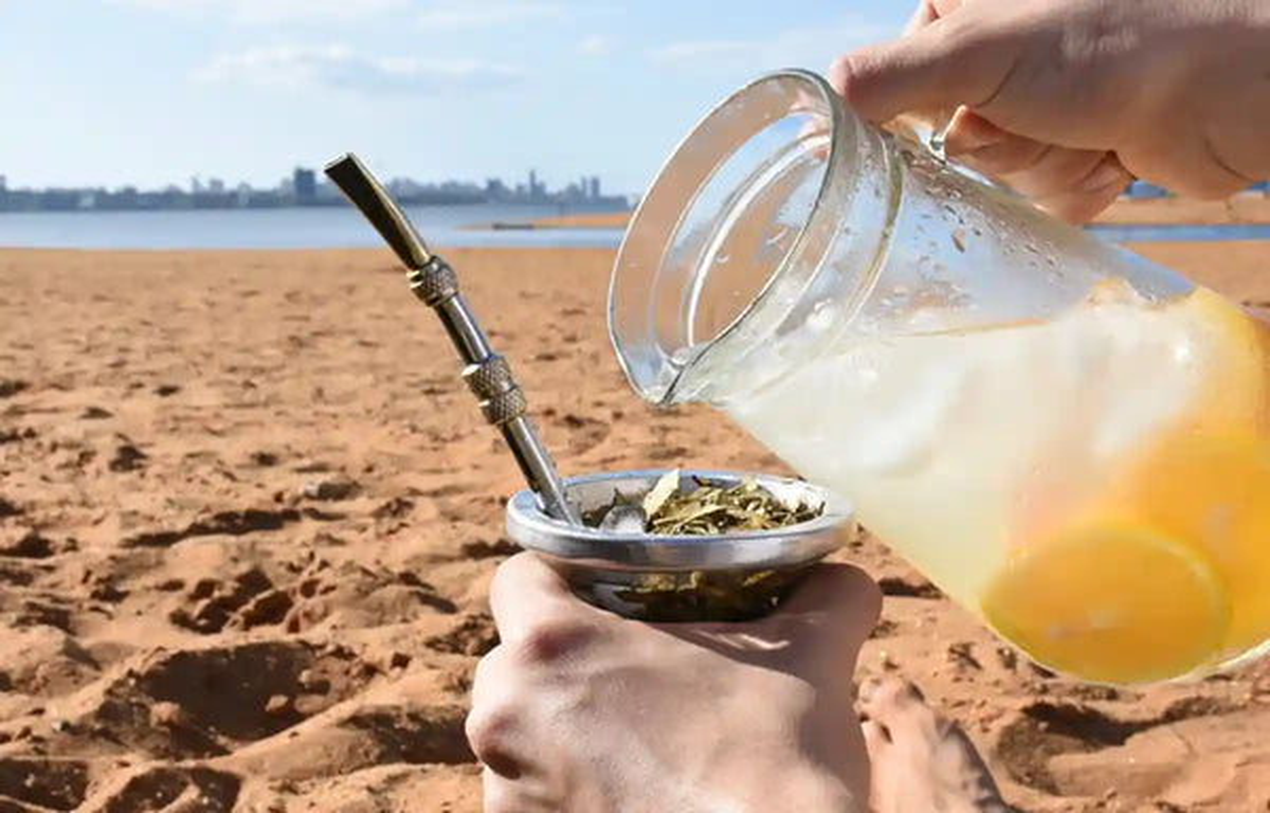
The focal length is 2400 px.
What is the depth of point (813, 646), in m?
0.588
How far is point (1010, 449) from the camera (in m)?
0.635
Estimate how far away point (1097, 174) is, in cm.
76.9
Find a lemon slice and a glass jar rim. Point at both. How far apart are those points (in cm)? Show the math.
Lemon slice: at (1112, 604), depth ≈ 64.2 cm
Glass jar rim: at (667, 229), depth ≈ 67.5 cm
Offset across the image ≈ 15.7 cm
Depth offset = 67.5 - 64.2 = 3.3 cm
Distance = √(offset across the image² + depth offset²) = √(15.7² + 3.3²) = 16.0 cm
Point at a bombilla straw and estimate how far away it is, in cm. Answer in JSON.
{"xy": [462, 331], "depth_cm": 62.4}
